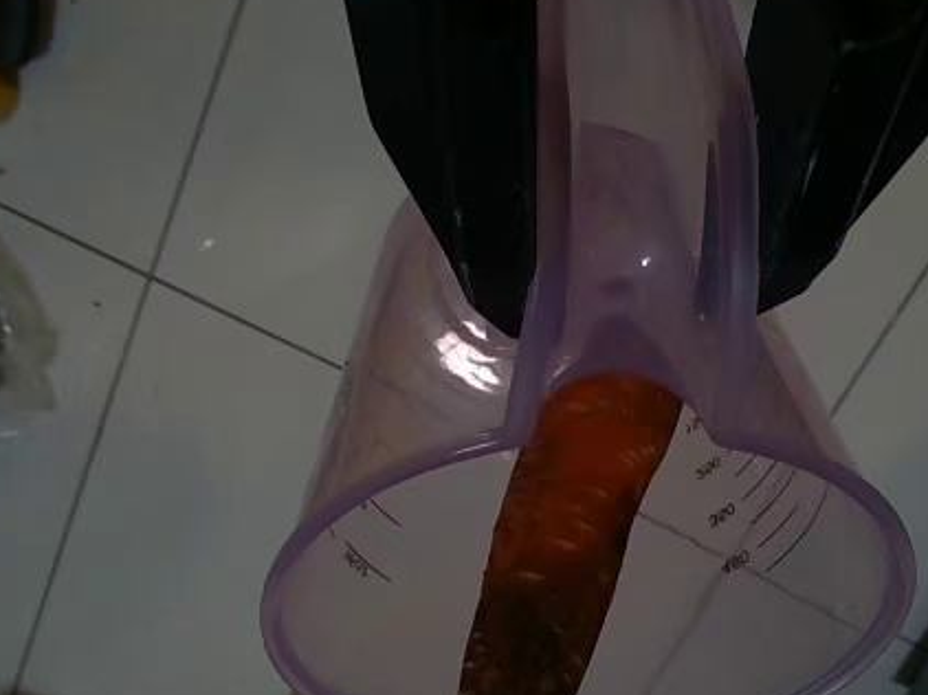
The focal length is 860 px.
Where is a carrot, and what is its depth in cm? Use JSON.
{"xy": [546, 603], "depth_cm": 9.6}
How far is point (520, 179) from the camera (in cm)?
7.6
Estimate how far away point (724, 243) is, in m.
0.09
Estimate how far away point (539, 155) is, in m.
0.08
